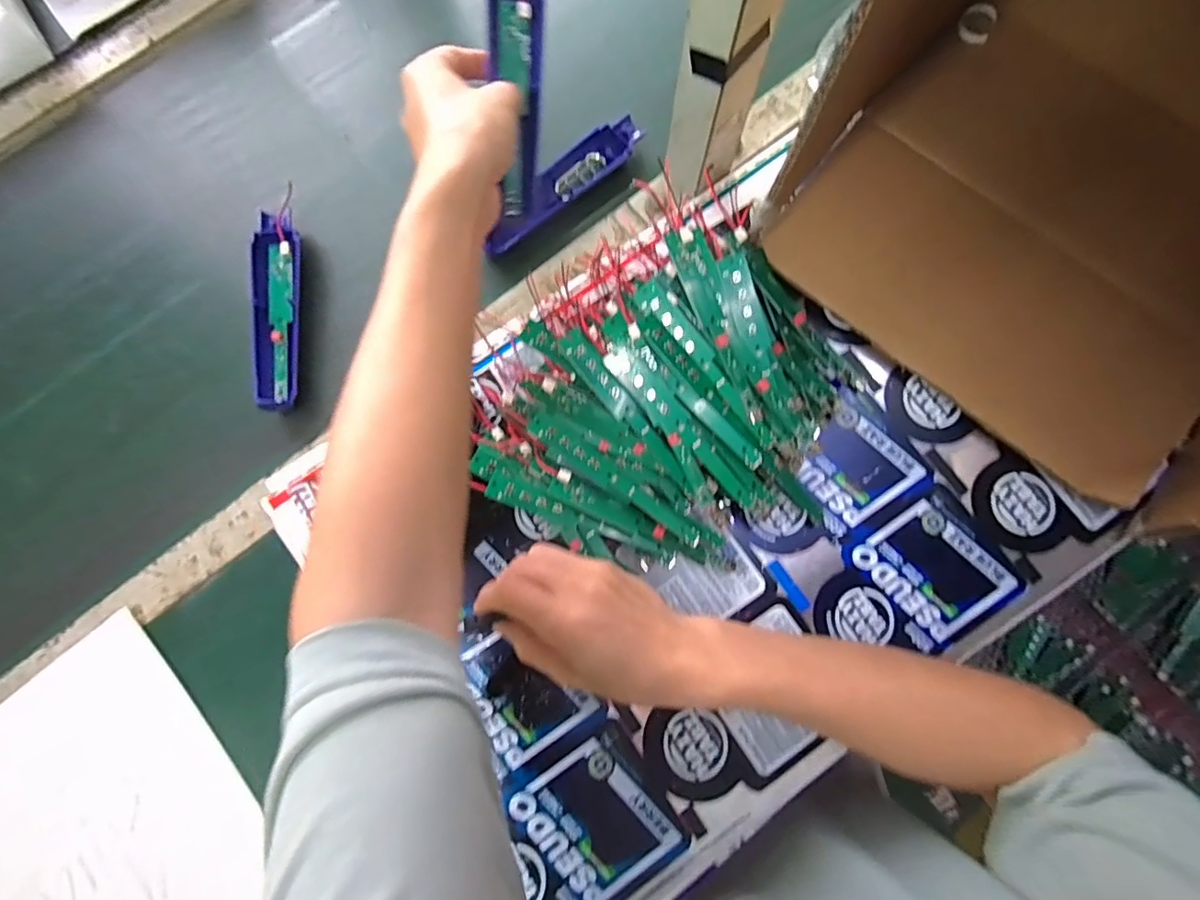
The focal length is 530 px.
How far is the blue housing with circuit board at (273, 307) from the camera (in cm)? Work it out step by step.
Edge pixels: (277, 211), (275, 410)
Real size ≈ 16.3 cm
Size in the image = sqrt((277 - 275)^2 + (410 - 211)^2) = 199 px
Depth = focal length * real size / size in the image = 530 * 16.3 / 199 = 43.4 cm
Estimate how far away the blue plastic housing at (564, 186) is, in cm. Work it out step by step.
Edge pixels: (486, 247), (642, 131)
Real size ≈ 16.5 cm
Size in the image = sqrt((642 - 486)^2 + (247 - 131)^2) = 194 px
Depth = focal length * real size / size in the image = 530 * 16.5 / 194 = 45.1 cm
